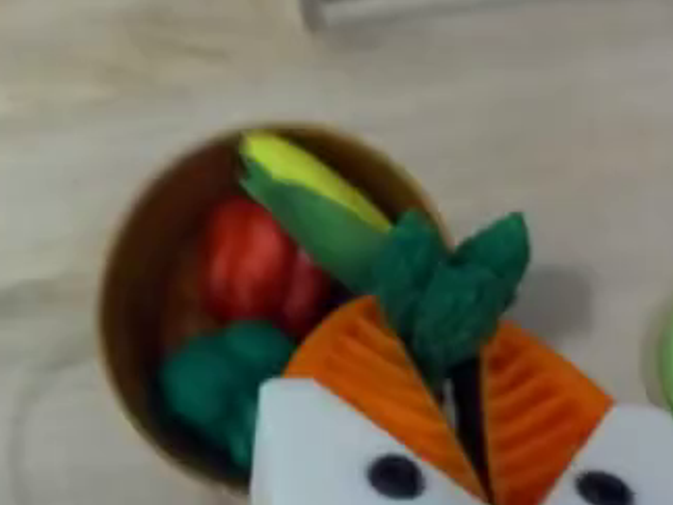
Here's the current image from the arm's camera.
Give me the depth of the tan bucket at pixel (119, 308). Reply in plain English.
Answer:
That's 29.6 centimeters.
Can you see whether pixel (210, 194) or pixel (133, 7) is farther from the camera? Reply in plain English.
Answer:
It would be pixel (133, 7).
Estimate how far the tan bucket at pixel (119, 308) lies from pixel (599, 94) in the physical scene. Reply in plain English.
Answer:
About 25.3 centimeters apart.
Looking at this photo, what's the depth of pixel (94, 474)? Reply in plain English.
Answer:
About 36.5 centimeters.
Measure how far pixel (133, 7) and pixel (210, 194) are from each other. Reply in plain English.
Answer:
Looks like 14.3 centimeters.
